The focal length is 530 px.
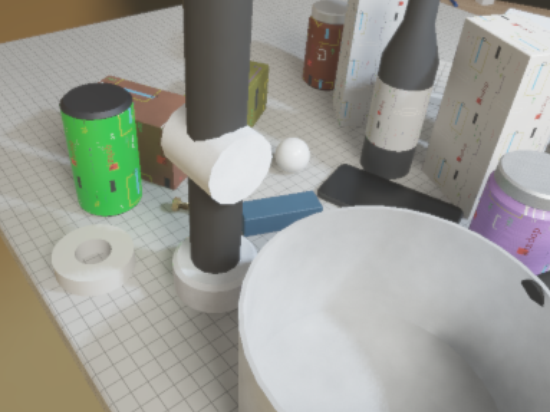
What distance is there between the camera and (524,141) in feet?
1.710

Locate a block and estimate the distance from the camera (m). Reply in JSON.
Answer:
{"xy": [277, 211], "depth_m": 0.525}

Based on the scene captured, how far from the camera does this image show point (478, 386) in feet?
1.372

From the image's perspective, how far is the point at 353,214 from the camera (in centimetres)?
39.7

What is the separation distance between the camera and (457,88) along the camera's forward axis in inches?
21.53

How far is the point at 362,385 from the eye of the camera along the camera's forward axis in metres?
0.411

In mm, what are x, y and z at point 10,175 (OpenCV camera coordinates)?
(-293, -34, 574)

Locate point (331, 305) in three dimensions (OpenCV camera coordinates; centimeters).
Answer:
(4.7, 8.3, 45.8)

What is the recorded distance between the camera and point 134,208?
1.797 ft

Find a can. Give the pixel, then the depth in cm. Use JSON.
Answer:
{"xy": [102, 148], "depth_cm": 47.8}

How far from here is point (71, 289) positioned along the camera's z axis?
455 mm

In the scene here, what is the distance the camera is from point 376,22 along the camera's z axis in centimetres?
60.7
